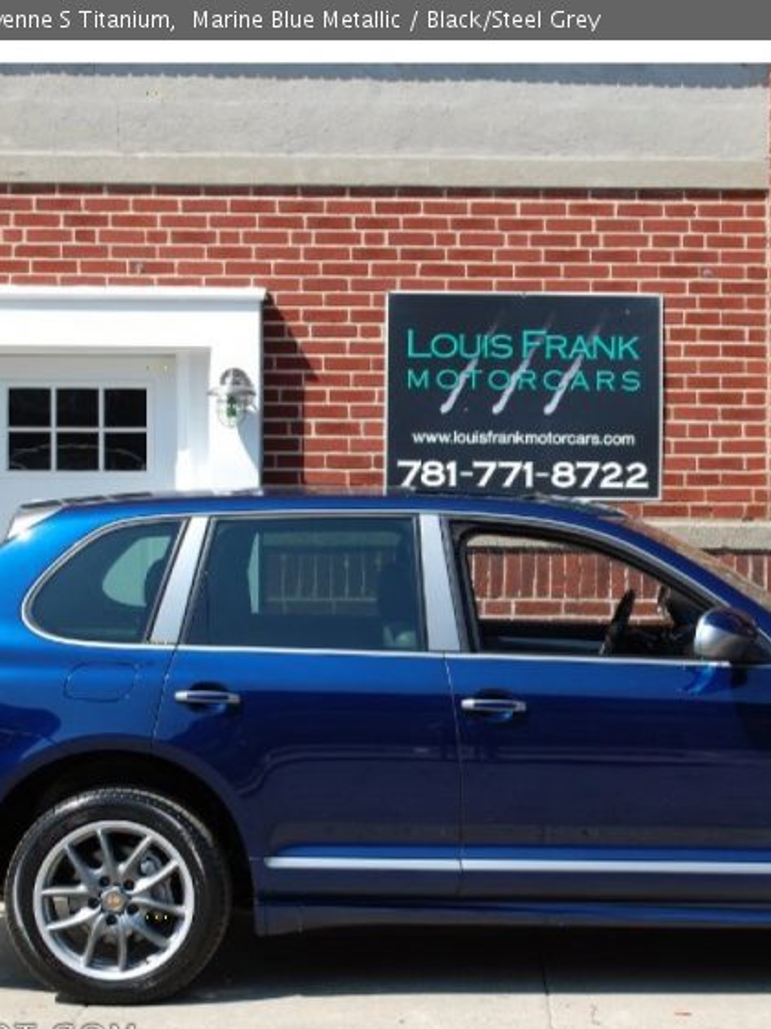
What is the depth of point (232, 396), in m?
10.203
